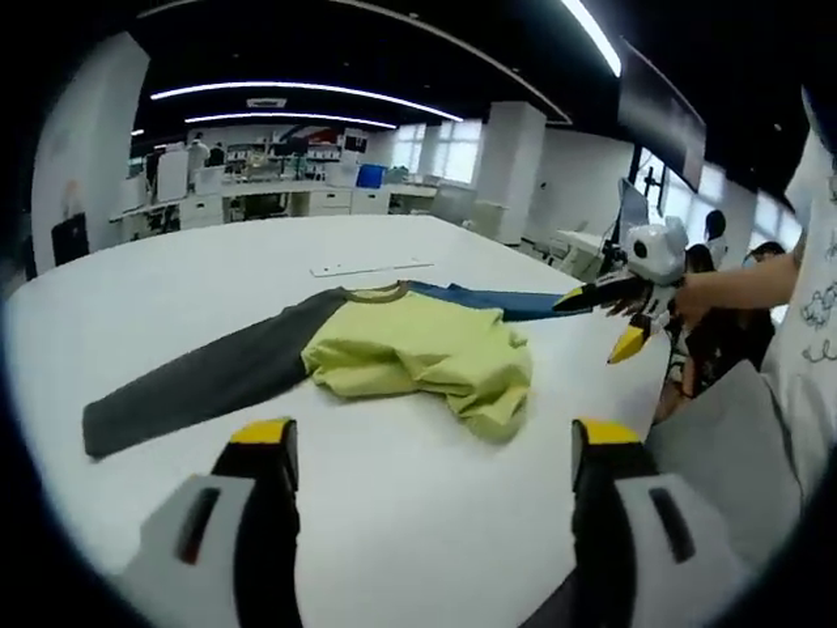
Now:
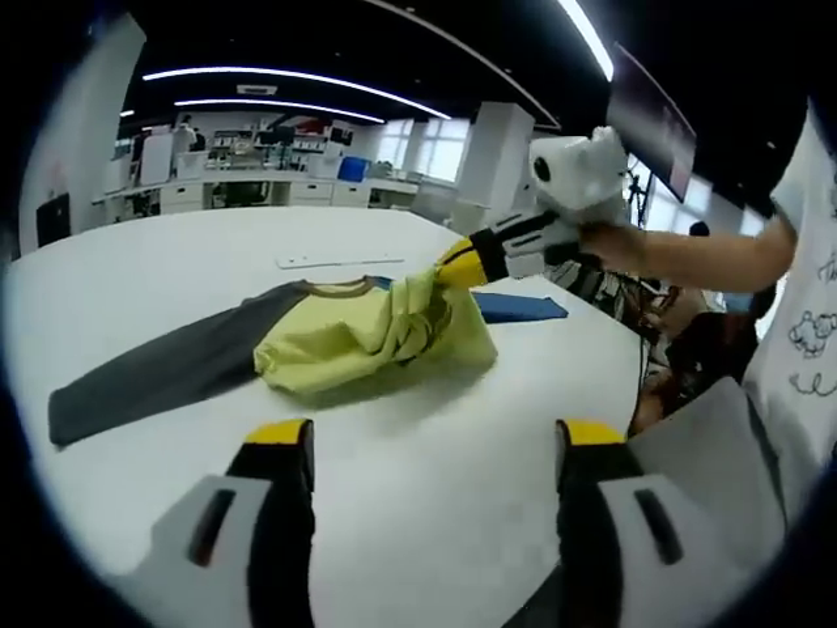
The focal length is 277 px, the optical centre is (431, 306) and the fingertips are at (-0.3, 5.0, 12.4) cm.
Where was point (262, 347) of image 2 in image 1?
[308, 350]
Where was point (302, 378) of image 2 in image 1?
[347, 380]
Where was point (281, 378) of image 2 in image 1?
[329, 380]
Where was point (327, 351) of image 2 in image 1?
[368, 354]
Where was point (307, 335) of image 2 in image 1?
[348, 339]
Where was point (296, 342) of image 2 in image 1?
[338, 346]
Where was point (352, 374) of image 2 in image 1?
[391, 376]
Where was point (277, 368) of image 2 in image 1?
[325, 370]
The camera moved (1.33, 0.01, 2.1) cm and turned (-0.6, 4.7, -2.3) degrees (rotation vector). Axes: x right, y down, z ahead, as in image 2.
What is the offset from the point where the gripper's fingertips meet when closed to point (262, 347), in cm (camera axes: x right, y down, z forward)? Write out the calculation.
Match in image 1: (308, 350)
Lens distortion: too large to triangulate
Depth ≈ 25.6 cm
Right of the camera ≈ -18.3 cm
Down from the camera ≈ 4.5 cm
From the fingertips = (right, down, depth) − fingertips = (-18.3, 4.5, 25.6) − (-0.3, 5.0, 12.4) = (-18.0, -0.5, 13.2) cm
Between the fingers? no
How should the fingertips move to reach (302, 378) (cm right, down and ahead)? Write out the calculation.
Match in image 1: (347, 380)
Lens distortion: too large to triangulate
Depth ≈ 24.1 cm
Right of the camera ≈ -12.5 cm
Down from the camera ≈ 7.1 cm
From the fingertips = (right, down, depth) − fingertips = (-12.5, 7.1, 24.1) − (-0.3, 5.0, 12.4) = (-12.2, 2.1, 11.7) cm
Between the fingers? no
